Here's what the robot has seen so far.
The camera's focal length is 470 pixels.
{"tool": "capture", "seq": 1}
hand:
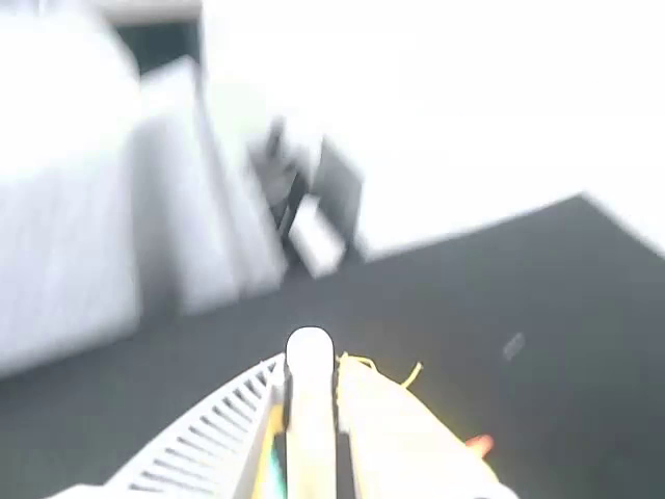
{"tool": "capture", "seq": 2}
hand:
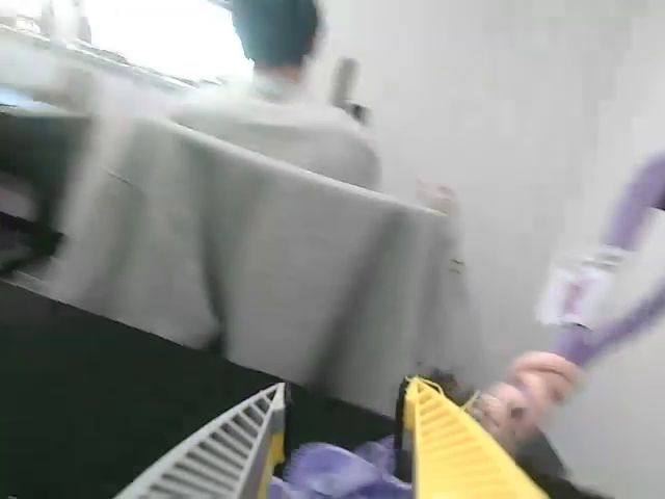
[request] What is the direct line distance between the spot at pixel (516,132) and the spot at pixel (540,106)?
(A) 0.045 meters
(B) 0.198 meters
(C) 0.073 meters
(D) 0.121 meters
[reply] (D) 0.121 meters
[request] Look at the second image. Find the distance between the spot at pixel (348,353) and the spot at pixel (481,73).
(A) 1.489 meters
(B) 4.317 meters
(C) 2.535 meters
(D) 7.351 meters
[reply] (A) 1.489 meters
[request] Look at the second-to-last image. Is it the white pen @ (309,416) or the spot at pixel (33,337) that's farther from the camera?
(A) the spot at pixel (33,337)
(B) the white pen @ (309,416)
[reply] (A) the spot at pixel (33,337)
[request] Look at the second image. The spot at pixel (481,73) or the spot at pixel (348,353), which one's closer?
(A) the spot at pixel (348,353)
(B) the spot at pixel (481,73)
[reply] (A) the spot at pixel (348,353)
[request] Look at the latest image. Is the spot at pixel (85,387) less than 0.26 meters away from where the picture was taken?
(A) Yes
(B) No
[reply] (B) No
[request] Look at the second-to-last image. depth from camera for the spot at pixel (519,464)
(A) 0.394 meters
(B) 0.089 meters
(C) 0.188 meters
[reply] (A) 0.394 meters
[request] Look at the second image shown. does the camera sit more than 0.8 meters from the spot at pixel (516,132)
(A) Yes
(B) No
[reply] (A) Yes
